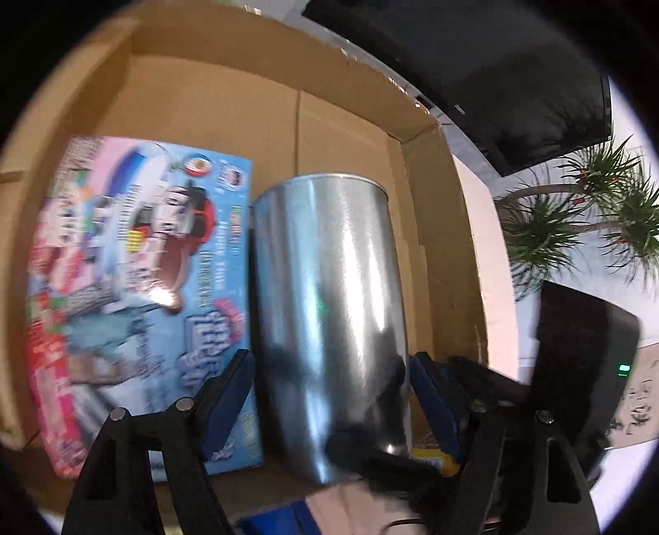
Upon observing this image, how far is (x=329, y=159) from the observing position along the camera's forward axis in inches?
9.07

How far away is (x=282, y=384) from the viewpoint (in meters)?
0.118

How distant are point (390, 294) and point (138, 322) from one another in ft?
0.402

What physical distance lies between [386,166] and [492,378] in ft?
0.859

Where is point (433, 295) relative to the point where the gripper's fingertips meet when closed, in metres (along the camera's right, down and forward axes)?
(0.121, -0.021, 0.152)

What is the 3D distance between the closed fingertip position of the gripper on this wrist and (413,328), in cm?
16.1

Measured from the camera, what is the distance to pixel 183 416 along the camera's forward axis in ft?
0.221

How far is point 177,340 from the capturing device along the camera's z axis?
0.100 m

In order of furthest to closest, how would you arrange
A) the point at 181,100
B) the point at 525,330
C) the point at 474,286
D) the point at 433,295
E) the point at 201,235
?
1. the point at 525,330
2. the point at 433,295
3. the point at 474,286
4. the point at 181,100
5. the point at 201,235

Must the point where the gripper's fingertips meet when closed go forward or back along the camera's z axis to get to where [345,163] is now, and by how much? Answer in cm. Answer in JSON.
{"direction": "forward", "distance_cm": 11.3}

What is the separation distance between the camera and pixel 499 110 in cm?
55.0

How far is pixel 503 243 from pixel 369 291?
2.445 ft

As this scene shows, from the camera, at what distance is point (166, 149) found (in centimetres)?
10.5

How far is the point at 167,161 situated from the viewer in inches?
4.13

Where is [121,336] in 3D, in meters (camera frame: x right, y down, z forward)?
(-0.095, 0.024, 0.083)

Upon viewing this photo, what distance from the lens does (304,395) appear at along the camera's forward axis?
111 millimetres

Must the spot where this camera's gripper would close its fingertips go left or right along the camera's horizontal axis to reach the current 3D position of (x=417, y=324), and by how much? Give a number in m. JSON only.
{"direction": "right", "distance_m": 0.096}

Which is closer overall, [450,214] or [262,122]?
[262,122]

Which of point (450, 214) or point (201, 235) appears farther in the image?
point (450, 214)

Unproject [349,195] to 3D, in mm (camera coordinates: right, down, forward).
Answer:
(9, -44, 120)

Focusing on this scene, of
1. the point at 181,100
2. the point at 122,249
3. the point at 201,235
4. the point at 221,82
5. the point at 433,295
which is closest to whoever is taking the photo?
the point at 122,249

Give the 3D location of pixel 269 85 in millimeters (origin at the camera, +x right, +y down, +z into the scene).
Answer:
(-65, -210, 201)

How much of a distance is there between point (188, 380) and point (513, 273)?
4.673 ft

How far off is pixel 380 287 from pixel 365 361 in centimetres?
3.6

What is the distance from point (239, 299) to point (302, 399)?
5.9 centimetres

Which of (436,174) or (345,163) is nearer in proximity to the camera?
(345,163)

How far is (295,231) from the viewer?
118mm
